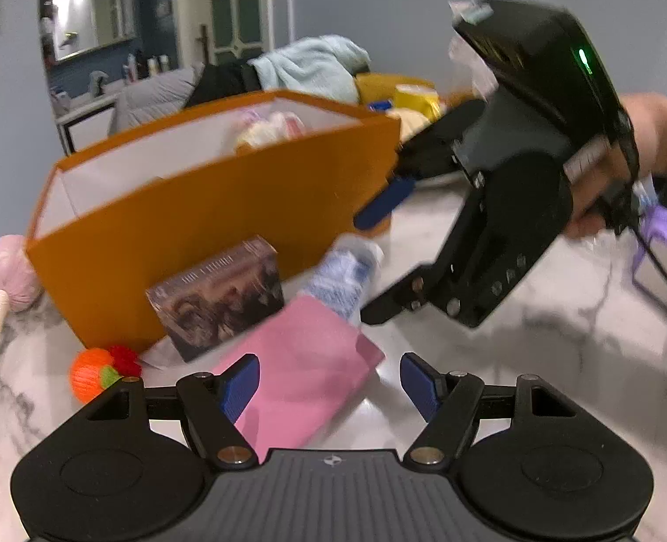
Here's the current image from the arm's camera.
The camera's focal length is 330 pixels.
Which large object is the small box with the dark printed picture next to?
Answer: The small box with the dark printed picture is next to the large orange open-topped box.
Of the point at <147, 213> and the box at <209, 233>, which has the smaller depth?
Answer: the point at <147, 213>
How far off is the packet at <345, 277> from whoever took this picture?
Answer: 0.241 m
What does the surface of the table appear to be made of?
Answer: Marble or a marble-like material
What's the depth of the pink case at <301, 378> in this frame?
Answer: 0.186 m
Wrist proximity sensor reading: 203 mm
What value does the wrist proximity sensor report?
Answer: The wrist proximity sensor reports 203 mm.
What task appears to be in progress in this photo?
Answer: Grippers appear to be in use for picking up or moving objects on the table.
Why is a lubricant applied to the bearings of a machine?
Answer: A lubricant is applied to reduce friction and wear between the moving parts.
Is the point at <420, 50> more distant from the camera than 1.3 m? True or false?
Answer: false
